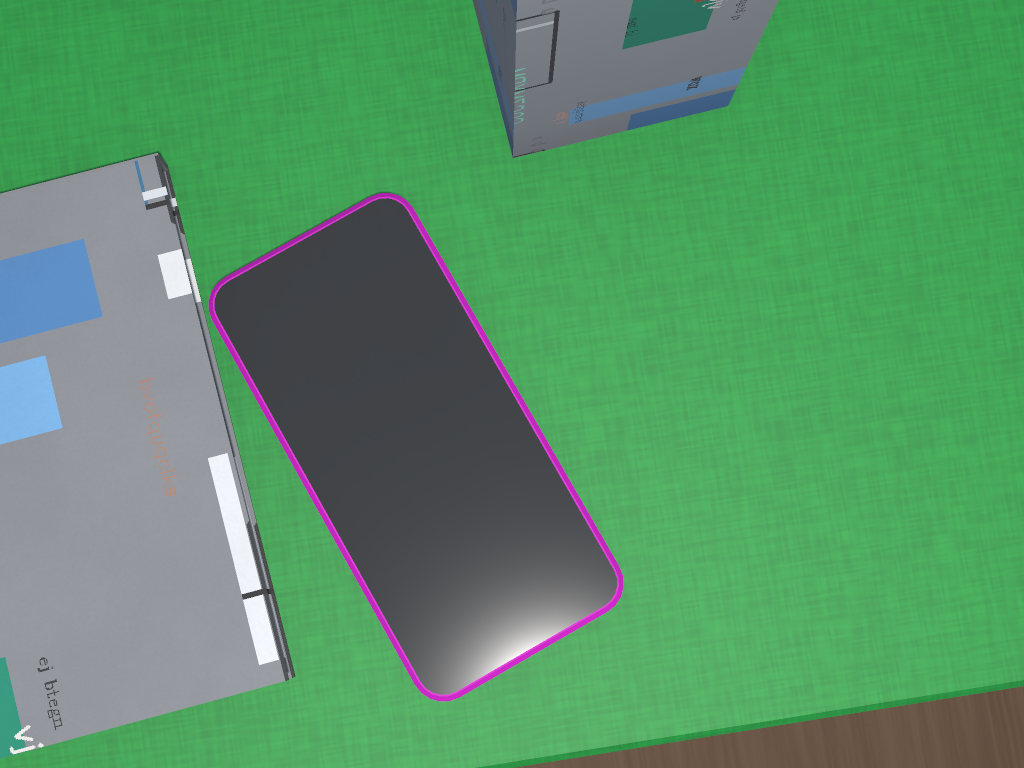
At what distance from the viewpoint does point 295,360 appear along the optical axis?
0.49 metres

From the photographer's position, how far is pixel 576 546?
48.0 cm

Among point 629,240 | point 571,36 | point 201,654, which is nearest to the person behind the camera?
point 571,36

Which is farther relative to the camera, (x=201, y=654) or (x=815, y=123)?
(x=815, y=123)

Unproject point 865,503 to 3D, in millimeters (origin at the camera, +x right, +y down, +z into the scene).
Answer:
(106, 36, 490)

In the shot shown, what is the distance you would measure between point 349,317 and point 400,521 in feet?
0.20

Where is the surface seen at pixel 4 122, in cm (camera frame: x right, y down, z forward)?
(-15.6, -8.0, 50.3)

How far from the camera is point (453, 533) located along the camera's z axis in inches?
18.92

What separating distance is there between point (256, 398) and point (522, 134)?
111mm

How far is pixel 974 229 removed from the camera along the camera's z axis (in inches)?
19.70

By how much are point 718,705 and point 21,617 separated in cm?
20.4

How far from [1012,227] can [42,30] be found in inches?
11.97

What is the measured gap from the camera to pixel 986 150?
0.50m

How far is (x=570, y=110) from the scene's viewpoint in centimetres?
46.4

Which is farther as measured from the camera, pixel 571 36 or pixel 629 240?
pixel 629 240

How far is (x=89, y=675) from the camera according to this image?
0.47 metres

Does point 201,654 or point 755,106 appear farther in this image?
point 755,106

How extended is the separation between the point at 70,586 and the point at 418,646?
101mm

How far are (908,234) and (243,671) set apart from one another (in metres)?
0.24

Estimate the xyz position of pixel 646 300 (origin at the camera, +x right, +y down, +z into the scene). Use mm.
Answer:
(41, -25, 497)

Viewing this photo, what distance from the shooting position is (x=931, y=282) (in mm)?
498

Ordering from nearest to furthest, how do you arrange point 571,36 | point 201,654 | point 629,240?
point 571,36 < point 201,654 < point 629,240

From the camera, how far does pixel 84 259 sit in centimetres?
48.2
